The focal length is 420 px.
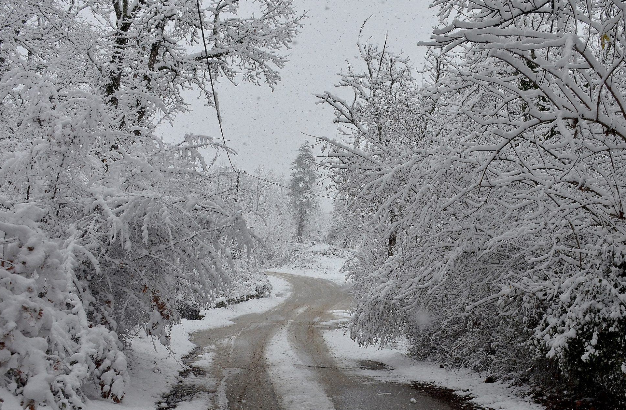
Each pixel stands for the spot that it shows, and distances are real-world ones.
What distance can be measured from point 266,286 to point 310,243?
3261 centimetres

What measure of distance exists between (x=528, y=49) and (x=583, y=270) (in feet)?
10.6

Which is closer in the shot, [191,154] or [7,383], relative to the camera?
[7,383]

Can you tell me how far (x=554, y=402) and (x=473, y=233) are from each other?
2.75 meters

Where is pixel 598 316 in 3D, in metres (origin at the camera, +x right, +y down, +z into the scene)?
(3.47, 1.36, 4.85)

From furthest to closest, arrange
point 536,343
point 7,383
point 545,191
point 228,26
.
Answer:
point 228,26 → point 536,343 → point 545,191 → point 7,383

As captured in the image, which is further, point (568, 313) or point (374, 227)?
point (374, 227)

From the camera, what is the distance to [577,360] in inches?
204

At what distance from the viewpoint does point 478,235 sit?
6798 mm

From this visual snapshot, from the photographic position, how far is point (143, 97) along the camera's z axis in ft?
24.5

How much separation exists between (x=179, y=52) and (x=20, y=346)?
10.4 meters

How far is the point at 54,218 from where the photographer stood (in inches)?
240

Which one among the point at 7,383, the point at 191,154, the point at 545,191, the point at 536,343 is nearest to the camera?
the point at 7,383

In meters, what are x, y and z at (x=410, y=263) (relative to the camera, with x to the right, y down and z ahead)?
(1.89, 1.15, 8.08)

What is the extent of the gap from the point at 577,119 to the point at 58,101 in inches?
268

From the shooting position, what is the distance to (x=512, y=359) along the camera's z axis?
684cm

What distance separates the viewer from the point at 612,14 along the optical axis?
5508 mm

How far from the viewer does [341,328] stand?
16037mm

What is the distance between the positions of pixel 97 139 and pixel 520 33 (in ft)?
18.4

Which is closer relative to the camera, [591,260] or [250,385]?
[591,260]

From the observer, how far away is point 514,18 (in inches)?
155

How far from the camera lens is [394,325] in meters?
9.66

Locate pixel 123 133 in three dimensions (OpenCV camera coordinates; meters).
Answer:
(-2.72, -1.03, 6.46)
